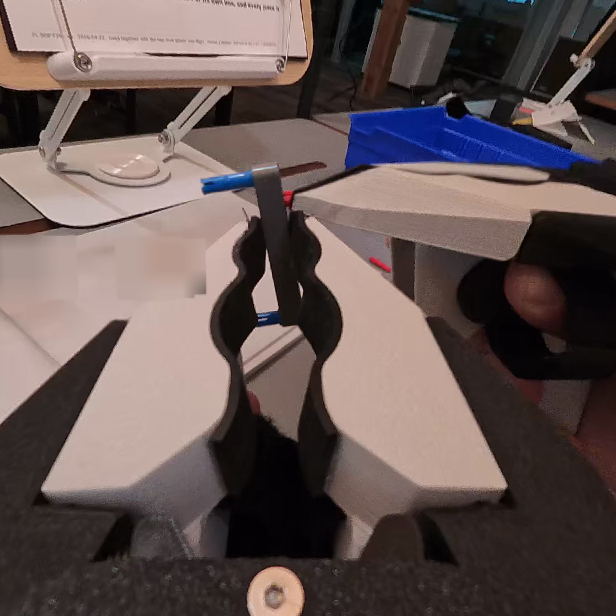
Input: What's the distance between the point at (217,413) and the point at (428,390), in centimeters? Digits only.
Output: 3.6
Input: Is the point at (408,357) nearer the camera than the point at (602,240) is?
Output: Yes
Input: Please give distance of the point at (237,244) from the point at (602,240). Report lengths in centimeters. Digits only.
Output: 9.5
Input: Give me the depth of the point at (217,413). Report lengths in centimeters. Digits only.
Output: 7.6
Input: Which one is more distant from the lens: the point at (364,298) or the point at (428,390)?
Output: point at (364,298)
